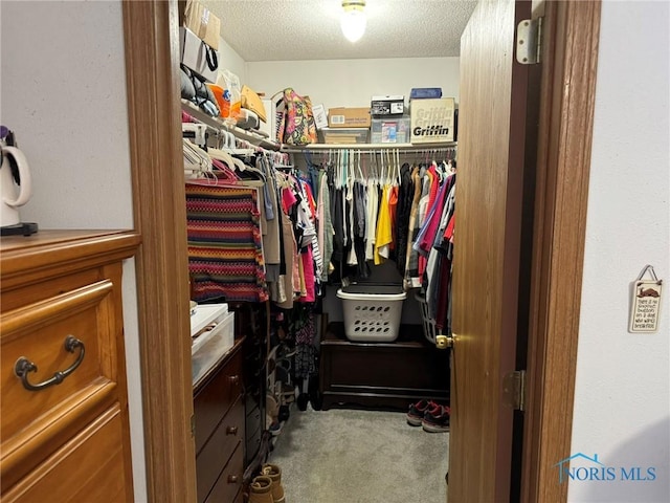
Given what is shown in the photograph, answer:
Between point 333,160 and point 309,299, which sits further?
point 333,160

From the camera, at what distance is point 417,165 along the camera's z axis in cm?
325

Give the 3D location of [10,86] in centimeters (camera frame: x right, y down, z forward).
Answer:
(-60, -30, 83)

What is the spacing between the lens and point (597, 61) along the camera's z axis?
78cm

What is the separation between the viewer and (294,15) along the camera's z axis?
260cm

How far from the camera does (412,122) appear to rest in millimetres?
3123

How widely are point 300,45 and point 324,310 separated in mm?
1976

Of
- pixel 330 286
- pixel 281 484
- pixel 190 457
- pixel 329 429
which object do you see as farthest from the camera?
pixel 330 286

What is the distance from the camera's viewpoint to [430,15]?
2617 millimetres

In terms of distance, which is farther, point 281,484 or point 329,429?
point 329,429

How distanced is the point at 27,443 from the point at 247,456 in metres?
1.73

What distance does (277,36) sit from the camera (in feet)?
9.68

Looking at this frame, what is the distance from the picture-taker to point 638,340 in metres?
0.85

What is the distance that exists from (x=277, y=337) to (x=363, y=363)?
0.73 meters

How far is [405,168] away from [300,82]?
1.09 m

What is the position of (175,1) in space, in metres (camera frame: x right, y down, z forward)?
(-0.31, -0.48, 0.87)

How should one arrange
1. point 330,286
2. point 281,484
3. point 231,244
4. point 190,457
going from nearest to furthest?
point 190,457
point 231,244
point 281,484
point 330,286

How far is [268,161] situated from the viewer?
219 centimetres

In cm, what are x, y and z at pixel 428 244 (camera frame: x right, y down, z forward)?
(55, -4, 266)

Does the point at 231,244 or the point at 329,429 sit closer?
the point at 231,244

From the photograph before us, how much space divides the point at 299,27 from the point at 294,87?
73 cm

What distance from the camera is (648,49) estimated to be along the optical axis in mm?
781

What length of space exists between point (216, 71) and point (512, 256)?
5.09 ft
